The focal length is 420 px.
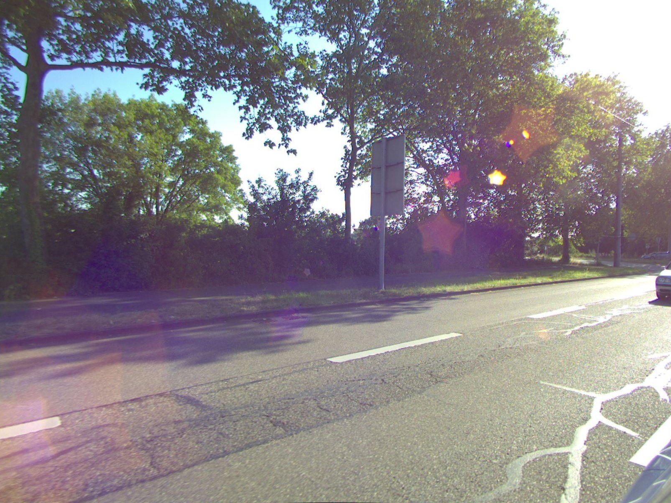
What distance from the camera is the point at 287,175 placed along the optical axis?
2000cm

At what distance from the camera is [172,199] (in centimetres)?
4902

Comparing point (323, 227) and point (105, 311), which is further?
point (323, 227)

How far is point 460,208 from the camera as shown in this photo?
28919 mm

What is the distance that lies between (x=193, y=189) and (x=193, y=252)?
121ft

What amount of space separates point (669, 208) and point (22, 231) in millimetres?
61587

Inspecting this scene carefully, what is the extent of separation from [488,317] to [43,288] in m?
10.7

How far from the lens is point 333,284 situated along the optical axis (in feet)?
49.2

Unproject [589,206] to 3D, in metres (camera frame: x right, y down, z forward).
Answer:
(22.15, -3.80, 36.24)

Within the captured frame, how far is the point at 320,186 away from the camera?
21680mm

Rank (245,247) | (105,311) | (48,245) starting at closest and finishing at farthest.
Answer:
(105,311) → (48,245) → (245,247)

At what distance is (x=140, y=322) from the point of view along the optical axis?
24.6 ft

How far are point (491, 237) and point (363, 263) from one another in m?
17.0

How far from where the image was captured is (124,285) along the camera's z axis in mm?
11781

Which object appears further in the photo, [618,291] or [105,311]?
[618,291]

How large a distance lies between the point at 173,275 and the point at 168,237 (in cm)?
145

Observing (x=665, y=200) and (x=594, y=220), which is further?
(x=665, y=200)

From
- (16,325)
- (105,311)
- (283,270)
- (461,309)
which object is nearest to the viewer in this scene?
(16,325)

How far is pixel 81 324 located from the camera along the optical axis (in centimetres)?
712

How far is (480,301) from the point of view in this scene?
11587 mm

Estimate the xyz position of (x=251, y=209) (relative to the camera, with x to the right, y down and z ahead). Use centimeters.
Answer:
(-401, -194, 1986)

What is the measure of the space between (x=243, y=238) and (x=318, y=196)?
663 cm

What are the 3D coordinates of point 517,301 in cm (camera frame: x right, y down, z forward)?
(514, 135, 1174)
